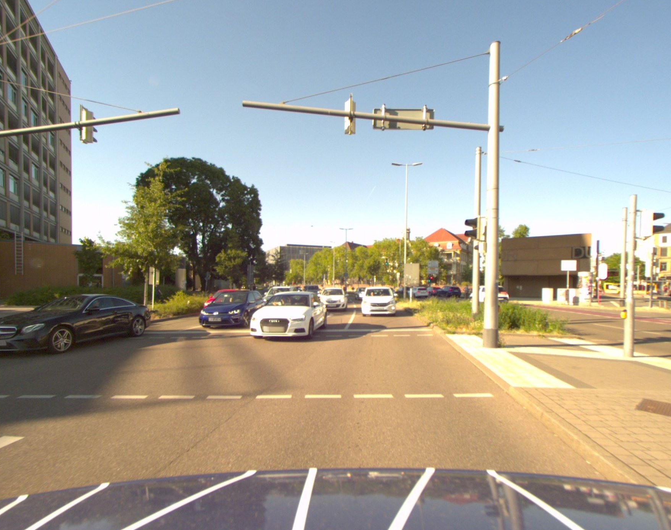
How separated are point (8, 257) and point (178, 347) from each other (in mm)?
29737

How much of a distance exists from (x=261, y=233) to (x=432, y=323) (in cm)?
3904

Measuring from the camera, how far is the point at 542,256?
44.0 metres

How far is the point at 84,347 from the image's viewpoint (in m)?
9.43

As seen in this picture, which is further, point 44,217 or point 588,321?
point 44,217

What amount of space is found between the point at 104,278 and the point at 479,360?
34.3 metres

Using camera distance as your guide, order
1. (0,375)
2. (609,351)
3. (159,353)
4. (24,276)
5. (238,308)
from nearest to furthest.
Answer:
(0,375) < (159,353) < (609,351) < (238,308) < (24,276)

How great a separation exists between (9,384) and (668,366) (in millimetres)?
13101

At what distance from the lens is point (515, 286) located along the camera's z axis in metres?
48.5

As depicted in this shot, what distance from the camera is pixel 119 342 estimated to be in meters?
10.4

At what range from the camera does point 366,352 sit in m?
8.64

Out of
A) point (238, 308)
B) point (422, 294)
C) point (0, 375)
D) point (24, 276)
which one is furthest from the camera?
point (422, 294)

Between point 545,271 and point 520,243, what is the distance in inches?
172

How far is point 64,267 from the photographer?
2967cm

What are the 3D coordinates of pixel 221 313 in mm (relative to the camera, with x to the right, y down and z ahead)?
(-4319, 1812, 12609)

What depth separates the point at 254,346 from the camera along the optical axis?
9444 mm

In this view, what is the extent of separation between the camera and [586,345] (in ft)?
33.8

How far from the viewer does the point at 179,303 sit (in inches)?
785

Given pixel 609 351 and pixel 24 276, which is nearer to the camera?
pixel 609 351

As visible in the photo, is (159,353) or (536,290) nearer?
(159,353)

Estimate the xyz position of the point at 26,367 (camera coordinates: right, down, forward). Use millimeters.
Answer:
(-6841, 2255, 7044)

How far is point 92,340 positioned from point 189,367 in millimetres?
4088

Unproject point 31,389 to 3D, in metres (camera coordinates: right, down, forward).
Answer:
(-5.29, 2.15, 5.51)
